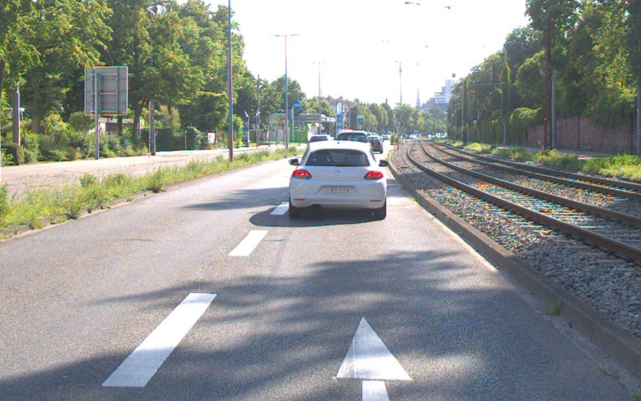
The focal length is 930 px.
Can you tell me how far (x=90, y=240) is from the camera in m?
13.0

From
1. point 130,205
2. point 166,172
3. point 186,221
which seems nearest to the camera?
point 186,221

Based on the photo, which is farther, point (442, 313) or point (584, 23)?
point (584, 23)

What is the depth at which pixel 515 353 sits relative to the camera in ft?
21.1

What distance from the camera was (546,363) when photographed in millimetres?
6121

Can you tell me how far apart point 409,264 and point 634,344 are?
14.8 ft

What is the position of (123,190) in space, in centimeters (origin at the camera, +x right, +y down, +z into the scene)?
(-444, -22, 2124)

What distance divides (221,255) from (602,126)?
50356 millimetres

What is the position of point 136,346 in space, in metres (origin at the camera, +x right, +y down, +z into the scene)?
(-1.25, 0.94, 6.48)

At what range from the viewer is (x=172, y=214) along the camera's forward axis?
55.6 ft

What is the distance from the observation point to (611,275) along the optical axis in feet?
28.1

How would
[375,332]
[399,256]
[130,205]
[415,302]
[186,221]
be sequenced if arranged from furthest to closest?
[130,205] > [186,221] > [399,256] > [415,302] > [375,332]

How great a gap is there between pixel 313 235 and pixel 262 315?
19.0 ft

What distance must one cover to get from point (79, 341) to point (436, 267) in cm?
468

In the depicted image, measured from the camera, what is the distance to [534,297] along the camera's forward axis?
8247mm

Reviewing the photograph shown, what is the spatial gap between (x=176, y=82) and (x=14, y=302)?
67590 mm

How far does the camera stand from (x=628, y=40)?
4588 centimetres

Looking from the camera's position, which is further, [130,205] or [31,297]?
[130,205]

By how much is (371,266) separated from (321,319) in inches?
117

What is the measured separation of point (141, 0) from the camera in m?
74.2

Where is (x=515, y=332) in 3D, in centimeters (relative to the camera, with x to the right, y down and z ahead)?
(146, 94, 698)

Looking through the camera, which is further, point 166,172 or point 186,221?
point 166,172

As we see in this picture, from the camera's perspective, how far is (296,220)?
51.9 ft
